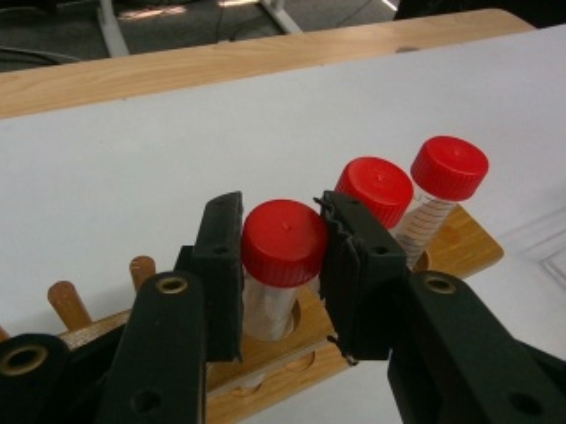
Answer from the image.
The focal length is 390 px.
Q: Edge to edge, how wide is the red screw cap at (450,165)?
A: 2.1 cm
